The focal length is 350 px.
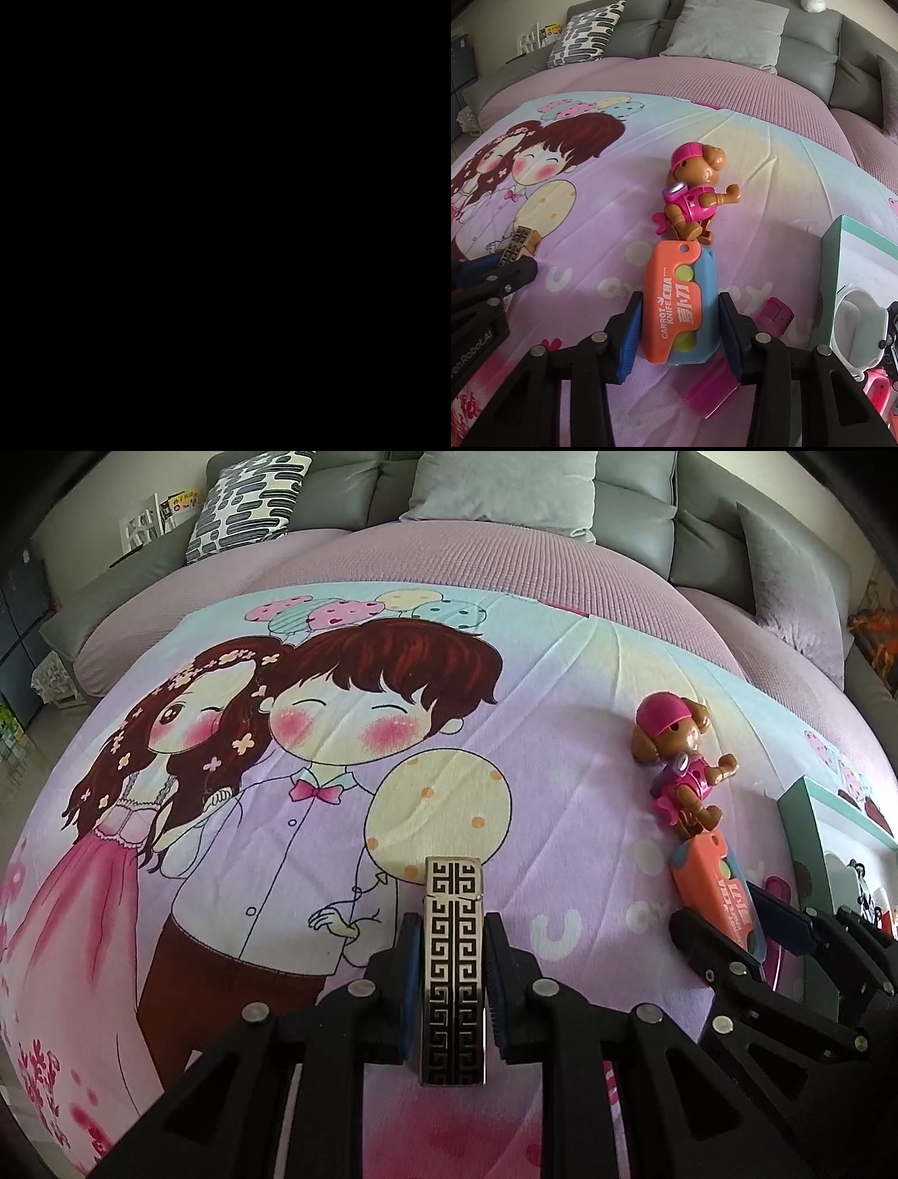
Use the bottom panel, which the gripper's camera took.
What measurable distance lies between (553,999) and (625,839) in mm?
97

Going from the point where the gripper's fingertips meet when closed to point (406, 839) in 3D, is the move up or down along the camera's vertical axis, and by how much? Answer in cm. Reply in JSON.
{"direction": "up", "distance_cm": 3.4}

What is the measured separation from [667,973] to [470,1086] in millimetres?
91

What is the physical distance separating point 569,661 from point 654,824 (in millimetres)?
127

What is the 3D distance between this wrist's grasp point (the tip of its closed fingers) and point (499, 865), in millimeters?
32

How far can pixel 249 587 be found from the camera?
0.363 m

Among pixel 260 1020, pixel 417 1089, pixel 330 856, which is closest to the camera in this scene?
pixel 260 1020

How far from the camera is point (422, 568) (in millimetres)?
320

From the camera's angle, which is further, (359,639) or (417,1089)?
(359,639)

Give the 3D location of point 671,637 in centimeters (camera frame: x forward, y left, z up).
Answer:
(28.4, -25.6, 23.0)

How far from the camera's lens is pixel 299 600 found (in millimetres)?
251

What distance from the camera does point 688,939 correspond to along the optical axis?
4.47 inches

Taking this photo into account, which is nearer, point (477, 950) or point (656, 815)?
point (477, 950)

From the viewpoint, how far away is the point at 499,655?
0.650 ft

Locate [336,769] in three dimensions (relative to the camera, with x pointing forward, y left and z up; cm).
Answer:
(15.4, 5.2, 3.2)

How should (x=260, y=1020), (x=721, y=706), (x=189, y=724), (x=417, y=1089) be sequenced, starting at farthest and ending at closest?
(x=721, y=706), (x=189, y=724), (x=417, y=1089), (x=260, y=1020)

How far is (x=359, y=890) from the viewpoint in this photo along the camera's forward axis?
5.04 inches

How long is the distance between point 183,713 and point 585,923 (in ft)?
0.864

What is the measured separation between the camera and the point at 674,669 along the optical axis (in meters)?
0.218

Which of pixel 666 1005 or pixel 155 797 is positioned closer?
pixel 666 1005

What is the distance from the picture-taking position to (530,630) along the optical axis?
22.1 cm

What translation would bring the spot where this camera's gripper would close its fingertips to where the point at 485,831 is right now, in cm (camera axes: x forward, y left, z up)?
(1.2, -1.6, 3.7)

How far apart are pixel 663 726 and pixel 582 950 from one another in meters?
0.117

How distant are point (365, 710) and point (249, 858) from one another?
9.6 centimetres

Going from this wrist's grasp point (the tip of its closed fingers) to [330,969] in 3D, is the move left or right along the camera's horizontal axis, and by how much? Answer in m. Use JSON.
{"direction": "left", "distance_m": 0.042}

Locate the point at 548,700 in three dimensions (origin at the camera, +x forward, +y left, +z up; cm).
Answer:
(17.9, -5.7, 7.7)

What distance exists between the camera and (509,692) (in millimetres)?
180
